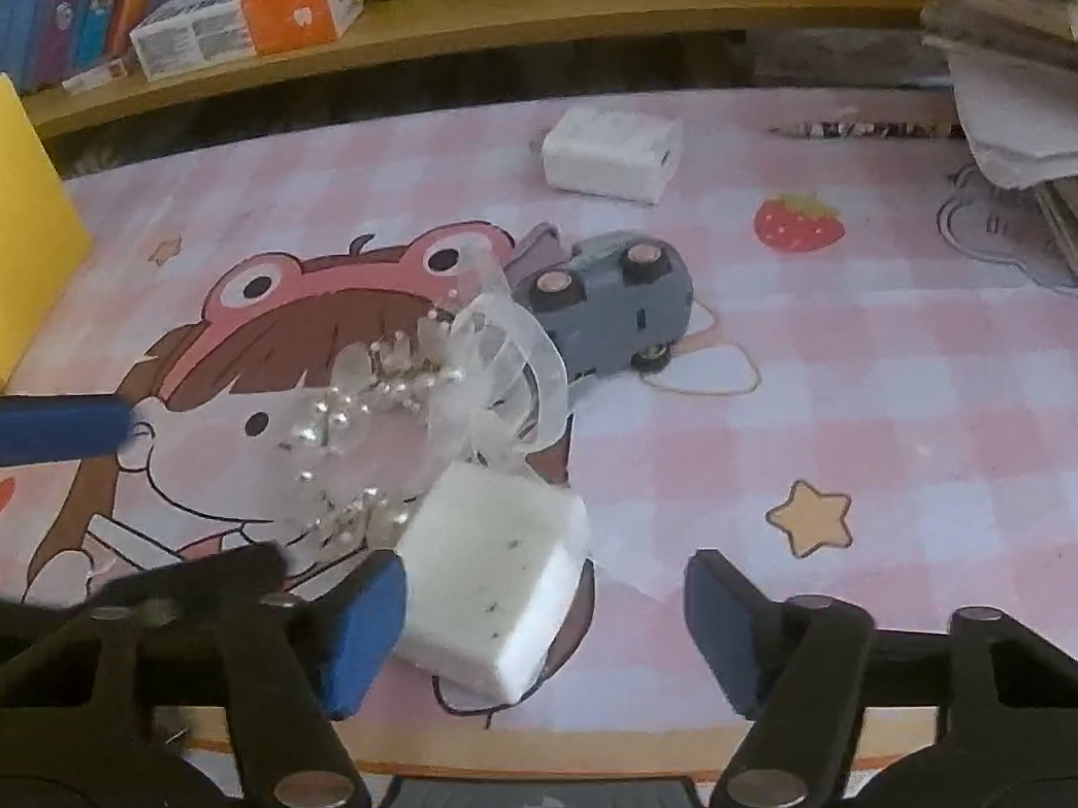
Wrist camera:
Input: Tell me the coordinates of the speckled white eraser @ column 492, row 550 in the camera's frame of reference, where the axes are x right, y down, z forward, in cm.
Output: -1.1, 4.2, 19.1
